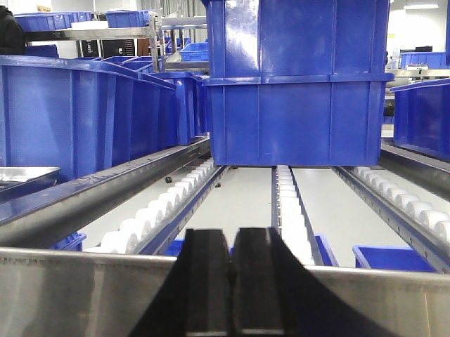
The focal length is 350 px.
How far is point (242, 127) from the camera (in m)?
0.64
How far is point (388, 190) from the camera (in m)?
0.56
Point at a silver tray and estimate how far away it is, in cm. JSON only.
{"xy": [21, 175], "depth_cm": 45.7}
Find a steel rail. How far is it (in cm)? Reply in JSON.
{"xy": [85, 294], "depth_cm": 18.1}
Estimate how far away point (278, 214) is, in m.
0.49
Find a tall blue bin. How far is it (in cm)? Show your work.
Location: (295, 91)
Opposite edges: (212, 119), (382, 119)
Size in pixels = 382 - 212 = 170 px
Real size ~ 33.1 cm
Distance = focal length * real size / size in pixels = 350 * 33.1 / 170 = 68.1 cm
